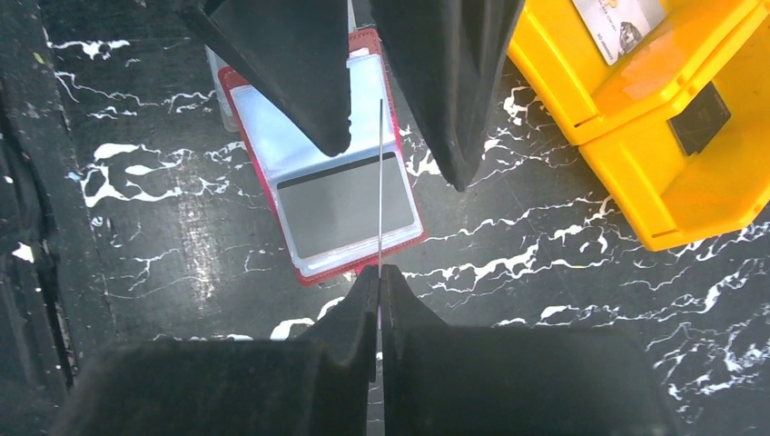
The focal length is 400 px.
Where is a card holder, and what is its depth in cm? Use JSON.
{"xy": [319, 186], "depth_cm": 26.8}
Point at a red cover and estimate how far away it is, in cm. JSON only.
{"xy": [364, 40], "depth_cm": 25.3}
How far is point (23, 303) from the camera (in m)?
0.25
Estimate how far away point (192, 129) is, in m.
0.26
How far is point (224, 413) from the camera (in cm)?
3.0
